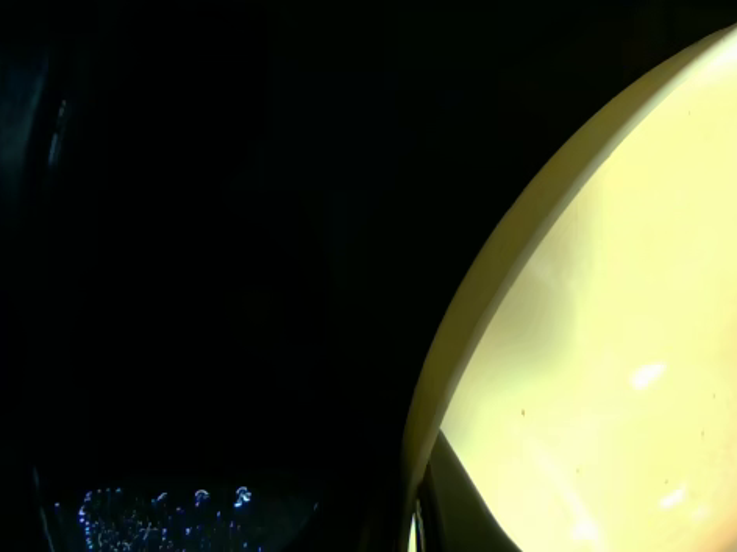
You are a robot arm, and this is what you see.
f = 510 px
Question: Does reaching the plate at <648, 304> mean moving the hand left or right? Reply in plain English.
Answer: Should be right.

Question: How much reach is still needed along the approach axis to get level with the plate at <648, 304>? Report lengths in metres. Reply in plain English.
Answer: Roughly 0.028 m ahead of the tips.

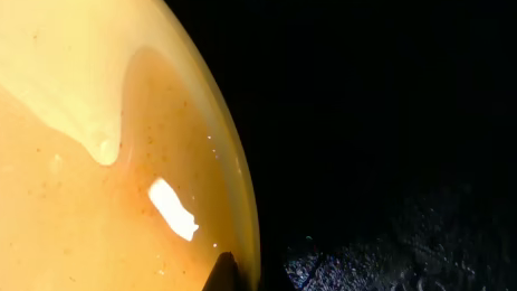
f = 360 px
Question: Does reaching the plate at <20, 172> mean moving the hand left or right? Reply in plain English.
Answer: Should be left.

Question: How much reach is still needed along the approach axis to get level with the plate at <20, 172>? Report lengths in metres. Reply in plain English.
Answer: Roughly 0.015 m ahead of the tips.

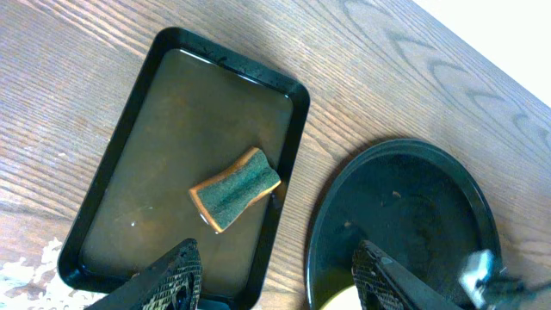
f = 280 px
Question: Does reaching the round tray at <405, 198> mean moving the hand left or right? Reply in plain English.
Answer: Should be right.

Question: How much reach is still needed along the approach axis to get level with the round tray? Report lengths in metres. Reply in plain English.
Answer: Roughly 0.283 m ahead of the tips.

